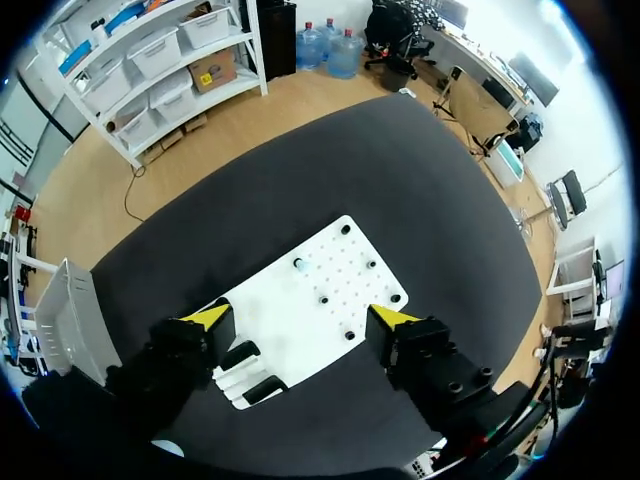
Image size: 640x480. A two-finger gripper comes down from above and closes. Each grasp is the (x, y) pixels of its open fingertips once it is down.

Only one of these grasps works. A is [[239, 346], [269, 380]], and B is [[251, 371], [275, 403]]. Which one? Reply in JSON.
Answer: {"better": "B", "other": "finger_hits_object"}

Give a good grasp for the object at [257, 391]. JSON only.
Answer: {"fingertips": [[257, 374], [277, 397]]}

